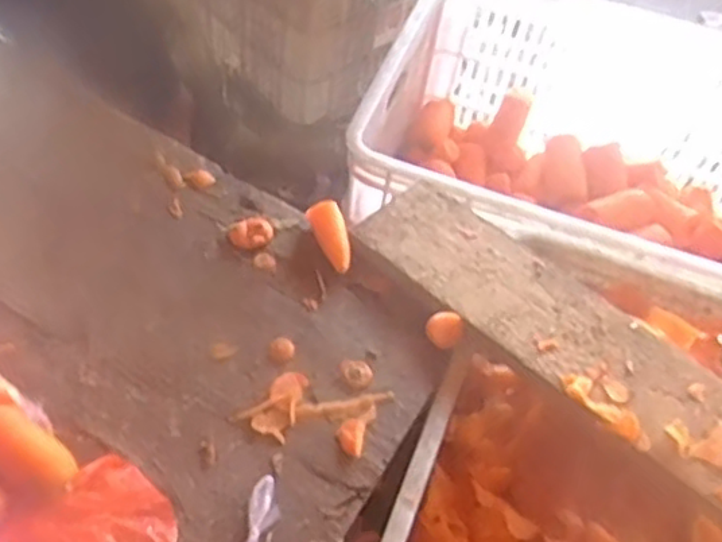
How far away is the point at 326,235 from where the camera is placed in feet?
2.169

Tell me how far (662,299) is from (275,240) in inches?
13.57

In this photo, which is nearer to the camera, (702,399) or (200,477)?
(200,477)

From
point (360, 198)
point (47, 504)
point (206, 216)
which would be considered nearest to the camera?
point (47, 504)

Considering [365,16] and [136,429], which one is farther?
[365,16]

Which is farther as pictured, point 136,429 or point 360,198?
point 360,198

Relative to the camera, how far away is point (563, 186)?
40.01 inches

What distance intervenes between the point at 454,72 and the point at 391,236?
18.29 inches

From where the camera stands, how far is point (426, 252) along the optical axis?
670 millimetres

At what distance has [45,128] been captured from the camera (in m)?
0.693

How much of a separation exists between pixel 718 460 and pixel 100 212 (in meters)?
0.520

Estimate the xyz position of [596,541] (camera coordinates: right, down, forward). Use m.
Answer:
(0.180, 0.209, 0.618)

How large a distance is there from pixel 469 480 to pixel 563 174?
0.505 metres

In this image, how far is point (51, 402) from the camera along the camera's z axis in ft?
1.821

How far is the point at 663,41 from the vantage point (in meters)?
0.981

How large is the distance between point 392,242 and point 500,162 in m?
0.459

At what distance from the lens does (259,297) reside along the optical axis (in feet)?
2.080

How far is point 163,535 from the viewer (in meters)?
0.505

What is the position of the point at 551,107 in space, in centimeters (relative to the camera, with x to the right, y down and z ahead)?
(25.5, -22.1, 109.8)

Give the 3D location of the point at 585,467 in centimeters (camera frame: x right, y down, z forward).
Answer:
(18.3, 16.2, 66.2)

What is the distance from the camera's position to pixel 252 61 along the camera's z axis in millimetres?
1114

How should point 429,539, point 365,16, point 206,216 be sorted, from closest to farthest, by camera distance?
point 429,539 < point 206,216 < point 365,16

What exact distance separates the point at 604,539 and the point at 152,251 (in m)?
0.427
